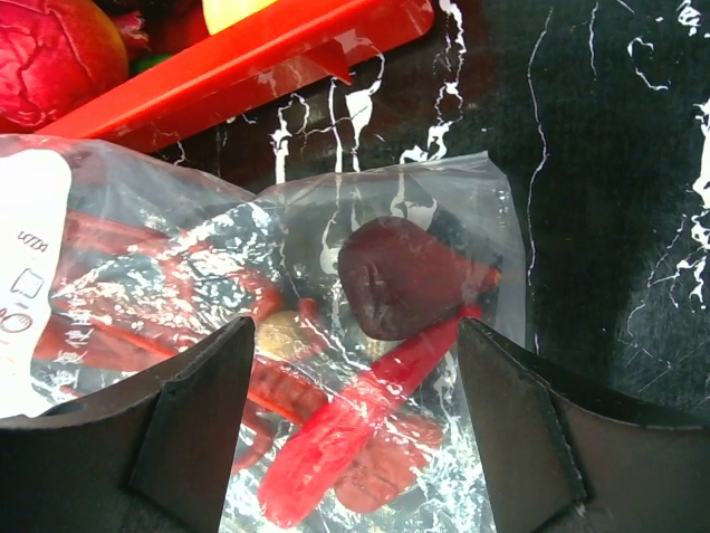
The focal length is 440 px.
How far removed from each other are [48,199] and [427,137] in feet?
0.514

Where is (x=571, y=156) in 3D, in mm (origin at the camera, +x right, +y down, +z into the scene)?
(90, -45, 180)

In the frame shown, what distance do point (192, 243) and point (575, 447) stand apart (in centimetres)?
13.7

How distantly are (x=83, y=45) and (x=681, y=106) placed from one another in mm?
244

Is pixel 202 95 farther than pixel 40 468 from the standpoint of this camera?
Yes

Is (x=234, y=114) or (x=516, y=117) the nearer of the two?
(x=516, y=117)

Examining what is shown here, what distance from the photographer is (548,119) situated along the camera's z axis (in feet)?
0.597

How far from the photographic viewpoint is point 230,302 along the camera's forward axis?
16.1cm

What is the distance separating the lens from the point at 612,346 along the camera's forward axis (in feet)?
0.594

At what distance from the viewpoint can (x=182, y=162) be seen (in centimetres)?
26.6

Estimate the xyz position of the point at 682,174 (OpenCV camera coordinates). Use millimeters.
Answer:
(126, -35, 165)

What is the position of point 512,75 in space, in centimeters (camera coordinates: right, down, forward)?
(6.7, -8.1, 18.6)

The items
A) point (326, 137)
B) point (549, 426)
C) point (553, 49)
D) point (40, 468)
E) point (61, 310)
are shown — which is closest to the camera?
point (40, 468)

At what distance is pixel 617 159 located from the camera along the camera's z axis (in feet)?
0.568

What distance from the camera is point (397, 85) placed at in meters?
0.207

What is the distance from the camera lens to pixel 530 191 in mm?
188

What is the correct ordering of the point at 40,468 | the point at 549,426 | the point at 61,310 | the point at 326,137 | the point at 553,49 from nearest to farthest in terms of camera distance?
1. the point at 40,468
2. the point at 549,426
3. the point at 61,310
4. the point at 553,49
5. the point at 326,137

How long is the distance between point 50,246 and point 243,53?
3.88 inches

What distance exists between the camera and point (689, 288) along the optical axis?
16.8 cm

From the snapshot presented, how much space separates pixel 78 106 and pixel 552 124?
0.210 metres

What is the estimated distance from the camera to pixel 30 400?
15.5 centimetres

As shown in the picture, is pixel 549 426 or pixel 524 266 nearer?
pixel 549 426

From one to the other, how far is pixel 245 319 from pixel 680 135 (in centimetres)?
17.5
